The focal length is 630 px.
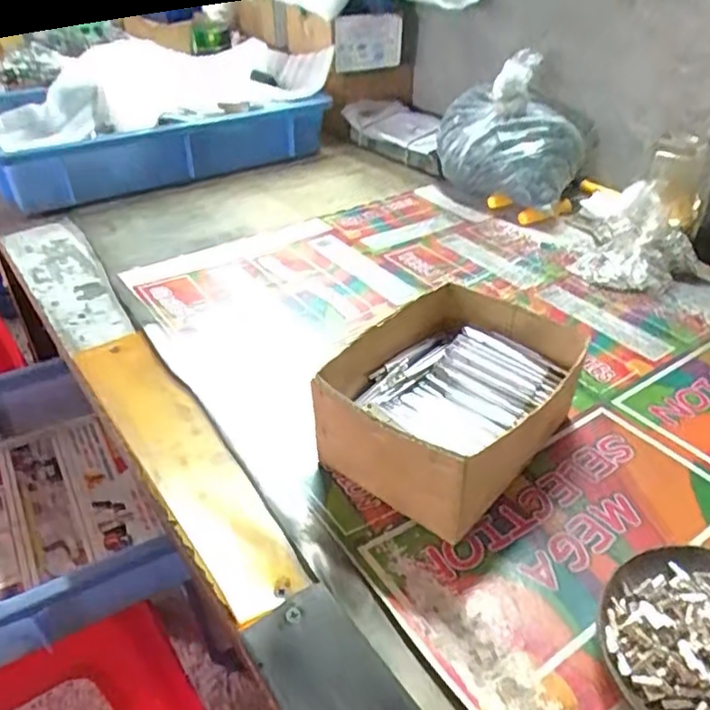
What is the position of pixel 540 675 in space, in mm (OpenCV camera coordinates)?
(89, 153, 300)

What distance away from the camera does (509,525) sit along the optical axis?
370mm

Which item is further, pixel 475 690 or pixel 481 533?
pixel 481 533

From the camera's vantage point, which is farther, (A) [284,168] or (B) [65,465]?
(A) [284,168]

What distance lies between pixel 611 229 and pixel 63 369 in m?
0.577

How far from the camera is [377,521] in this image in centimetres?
37.4

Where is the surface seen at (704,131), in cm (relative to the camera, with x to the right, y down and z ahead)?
(35.2, -22.5, 63.2)

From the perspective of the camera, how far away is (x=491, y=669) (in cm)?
29.9

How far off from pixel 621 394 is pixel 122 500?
45.3 cm

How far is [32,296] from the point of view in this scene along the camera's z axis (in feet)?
2.015

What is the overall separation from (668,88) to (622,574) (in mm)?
536

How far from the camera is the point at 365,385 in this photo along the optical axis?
0.431m

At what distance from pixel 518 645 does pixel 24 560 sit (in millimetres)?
445

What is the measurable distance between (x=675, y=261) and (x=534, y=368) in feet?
0.851

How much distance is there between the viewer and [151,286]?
0.592 metres

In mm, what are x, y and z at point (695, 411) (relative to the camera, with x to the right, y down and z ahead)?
(246, 41, 452)

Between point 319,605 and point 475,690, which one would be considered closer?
point 475,690

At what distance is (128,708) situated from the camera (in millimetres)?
590

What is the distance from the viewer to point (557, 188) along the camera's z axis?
2.206ft

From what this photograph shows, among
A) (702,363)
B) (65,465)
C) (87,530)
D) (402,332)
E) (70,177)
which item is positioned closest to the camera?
(402,332)

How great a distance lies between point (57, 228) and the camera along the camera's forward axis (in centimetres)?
71.1

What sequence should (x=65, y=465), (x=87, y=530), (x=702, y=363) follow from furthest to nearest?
(x=65, y=465) > (x=87, y=530) > (x=702, y=363)

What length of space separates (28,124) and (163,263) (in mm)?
439
